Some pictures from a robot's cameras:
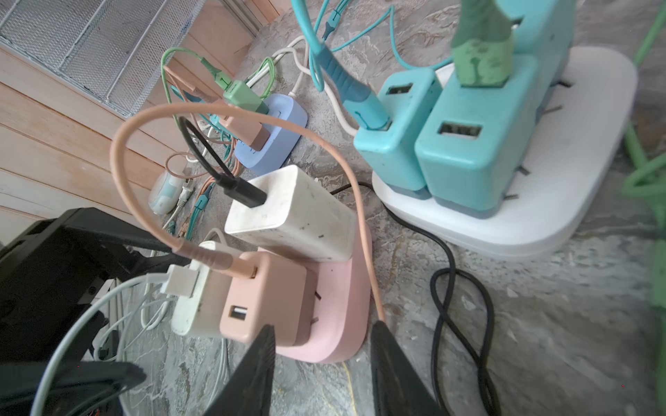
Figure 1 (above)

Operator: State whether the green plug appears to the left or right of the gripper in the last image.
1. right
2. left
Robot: 1. right
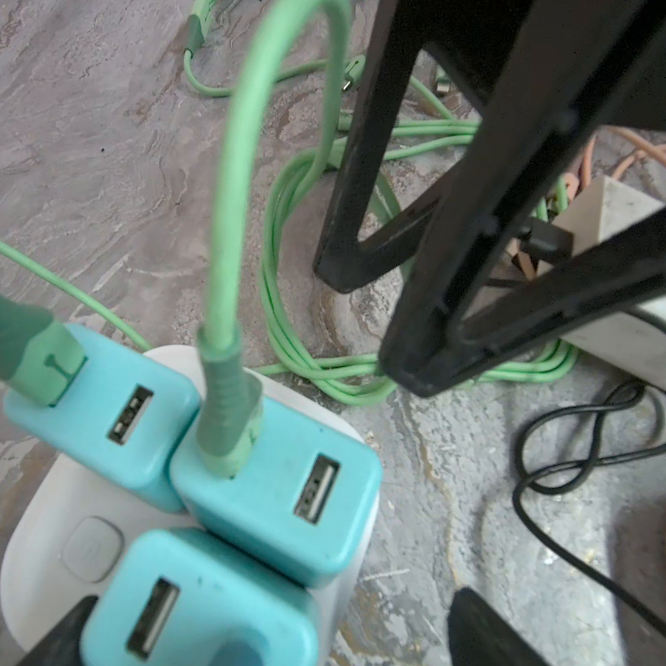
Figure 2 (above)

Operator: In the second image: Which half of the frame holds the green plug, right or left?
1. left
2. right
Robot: 1. left
